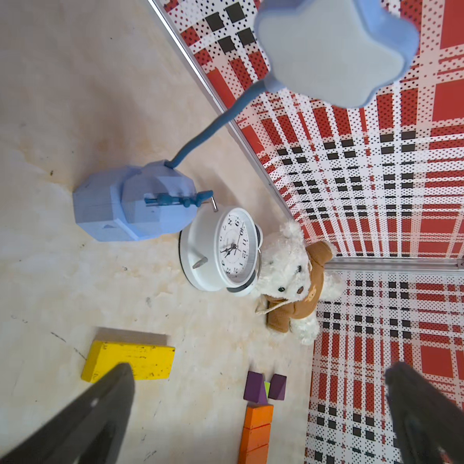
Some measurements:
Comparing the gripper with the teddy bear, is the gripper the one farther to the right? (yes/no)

No.

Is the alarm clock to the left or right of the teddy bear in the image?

left

